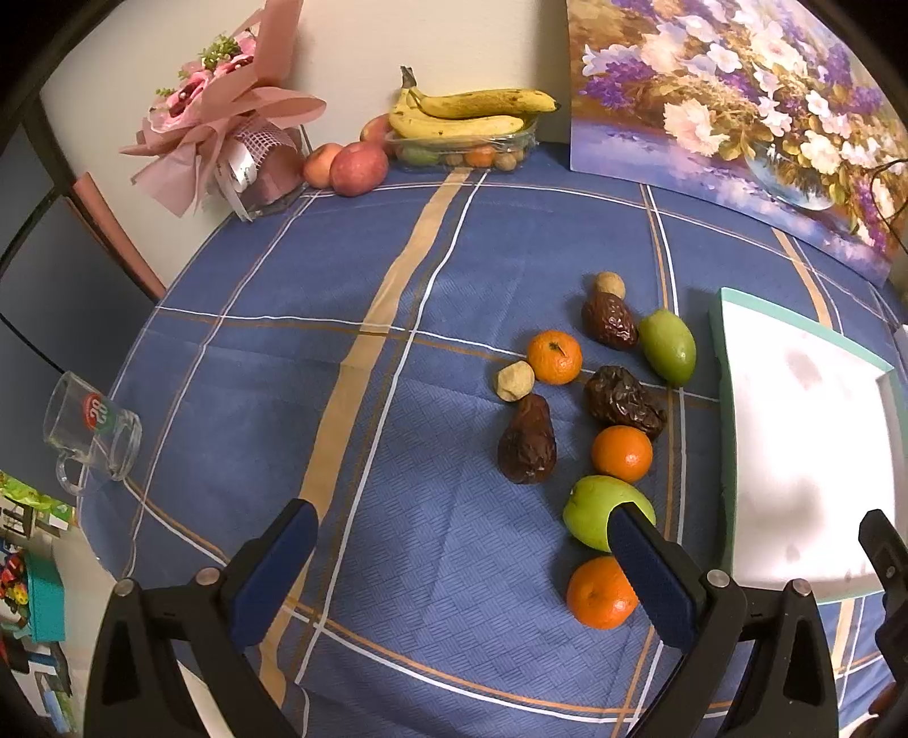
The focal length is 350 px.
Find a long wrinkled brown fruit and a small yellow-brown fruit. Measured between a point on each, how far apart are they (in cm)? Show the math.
Long wrinkled brown fruit: pixel (528, 452), depth ≈ 17.6 cm
Small yellow-brown fruit: pixel (515, 380), depth ≈ 20.6 cm
Offset across the image ≈ 3.8 cm
Depth offset = 20.6 - 17.6 = 3.0 cm
Total distance = √(offset across the image² + depth offset²) = √(3.8² + 3.0²) = 4.8 cm
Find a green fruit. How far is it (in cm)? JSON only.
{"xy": [597, 495], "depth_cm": 15.8}
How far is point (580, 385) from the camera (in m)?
0.218
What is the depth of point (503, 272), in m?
0.270
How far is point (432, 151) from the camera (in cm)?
35.1
